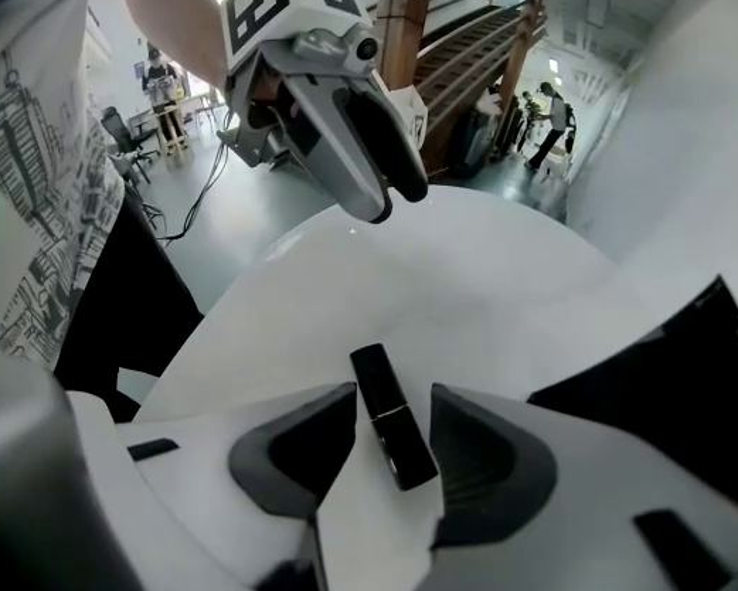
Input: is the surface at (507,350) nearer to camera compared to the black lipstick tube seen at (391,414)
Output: nope
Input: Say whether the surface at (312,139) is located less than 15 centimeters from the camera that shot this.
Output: yep
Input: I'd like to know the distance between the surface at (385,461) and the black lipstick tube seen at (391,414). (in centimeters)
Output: 2.5
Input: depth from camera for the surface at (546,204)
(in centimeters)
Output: 191.6
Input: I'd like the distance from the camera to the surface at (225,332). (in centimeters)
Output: 13.8
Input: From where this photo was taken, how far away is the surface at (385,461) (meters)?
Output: 0.097
